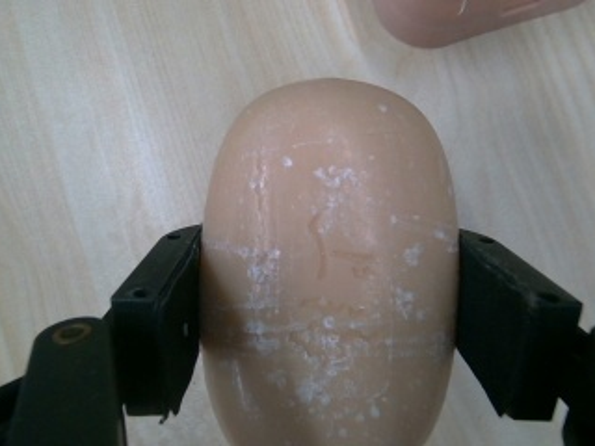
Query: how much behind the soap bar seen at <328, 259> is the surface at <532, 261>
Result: approx. 7.4 cm
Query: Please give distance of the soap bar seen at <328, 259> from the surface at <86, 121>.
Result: approx. 13.0 cm
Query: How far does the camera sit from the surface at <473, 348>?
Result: approx. 8.1 cm
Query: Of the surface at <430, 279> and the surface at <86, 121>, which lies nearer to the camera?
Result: the surface at <430, 279>
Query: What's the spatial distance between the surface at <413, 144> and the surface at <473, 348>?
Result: approx. 4.2 cm
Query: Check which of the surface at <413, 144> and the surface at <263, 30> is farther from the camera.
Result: the surface at <263, 30>
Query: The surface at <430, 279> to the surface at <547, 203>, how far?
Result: approx. 9.8 cm
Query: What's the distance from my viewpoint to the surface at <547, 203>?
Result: approx. 14.7 cm
